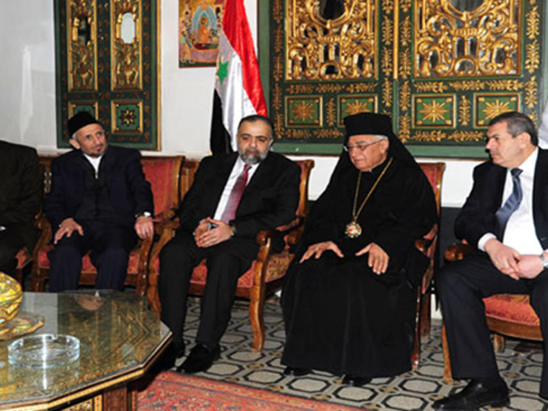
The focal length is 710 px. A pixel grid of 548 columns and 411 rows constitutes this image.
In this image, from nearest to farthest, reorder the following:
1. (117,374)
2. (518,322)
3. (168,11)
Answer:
(117,374) → (518,322) → (168,11)

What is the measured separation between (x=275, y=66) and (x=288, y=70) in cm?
11

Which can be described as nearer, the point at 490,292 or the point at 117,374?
the point at 117,374

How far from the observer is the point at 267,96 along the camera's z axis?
496 centimetres

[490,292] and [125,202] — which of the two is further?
[125,202]

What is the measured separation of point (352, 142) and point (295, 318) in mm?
1007

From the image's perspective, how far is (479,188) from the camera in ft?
11.6

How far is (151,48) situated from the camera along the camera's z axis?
5.34 m

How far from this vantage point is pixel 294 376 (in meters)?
3.47

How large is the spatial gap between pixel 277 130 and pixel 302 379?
2.05m

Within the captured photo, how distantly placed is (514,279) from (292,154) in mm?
2072

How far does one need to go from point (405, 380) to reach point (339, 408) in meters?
0.52

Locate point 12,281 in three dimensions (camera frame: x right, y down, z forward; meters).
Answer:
(-0.90, 0.26, 2.44)

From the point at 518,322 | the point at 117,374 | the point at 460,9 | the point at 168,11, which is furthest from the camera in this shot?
the point at 168,11

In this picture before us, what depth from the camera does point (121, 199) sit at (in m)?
4.38

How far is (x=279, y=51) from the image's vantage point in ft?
16.0

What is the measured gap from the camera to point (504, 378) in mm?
3459

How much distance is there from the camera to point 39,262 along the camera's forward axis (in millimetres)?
4115

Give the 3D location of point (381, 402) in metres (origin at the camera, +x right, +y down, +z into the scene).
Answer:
(0.48, 0.87, 3.13)

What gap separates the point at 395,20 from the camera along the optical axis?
176 inches

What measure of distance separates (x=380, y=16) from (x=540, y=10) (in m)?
0.97

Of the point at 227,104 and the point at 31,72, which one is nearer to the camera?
the point at 227,104

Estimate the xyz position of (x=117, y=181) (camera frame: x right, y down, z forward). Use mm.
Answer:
(-972, -147, 4406)
